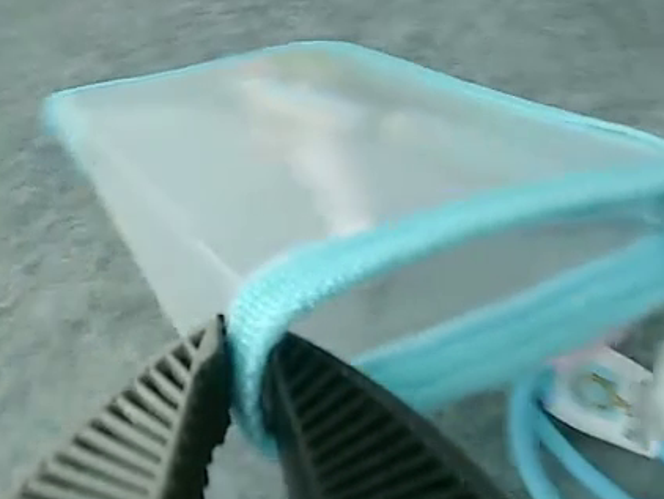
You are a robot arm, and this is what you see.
the spot at pixel column 419, row 395 camera range (cm): 13.4
real distance the spot at pixel column 509, row 60 to the spot at pixel column 510, row 10 (cm): 2.8
camera distance the spot at pixel column 153, row 35 minus the spot at pixel column 535, row 70 (cm): 4.7
d(the spot at pixel column 153, row 35, the spot at pixel column 419, row 395) (cm): 22.9
